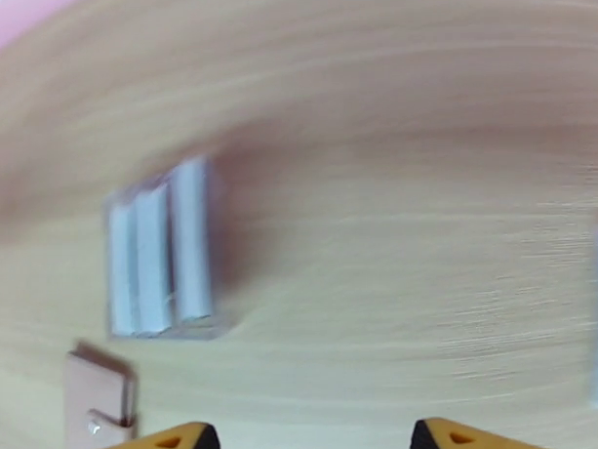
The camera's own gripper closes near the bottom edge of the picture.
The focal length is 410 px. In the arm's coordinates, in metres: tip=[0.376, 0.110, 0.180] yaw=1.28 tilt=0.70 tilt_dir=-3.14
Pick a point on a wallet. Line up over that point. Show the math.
Wallet: pixel (99, 383)
Where the gripper would land: (377, 361)
Offset right in the image ≈ -0.235 m
Offset up in the image ≈ -0.035 m
Image right, in the arm's axes = (cos(yaw), sin(yaw)) = (cos(1.28), sin(1.28)) = (0.287, 0.958)
Image up, in the arm's axes = (-sin(yaw), cos(yaw)) = (-0.958, 0.287)
Move = offset right × image right + offset up × image up = -0.235 × (0.287, 0.958) + (-0.035) × (-0.958, 0.287) = (-0.034, -0.235) m
Target = tip + move = (0.376, 0.110) + (-0.034, -0.235) = (0.342, -0.125) m
Distance to move = √((-0.034)² + (-0.235)²) = 0.237 m
Lined up already (within 0.02 m)? 0.237 ≥ 0.02, so no
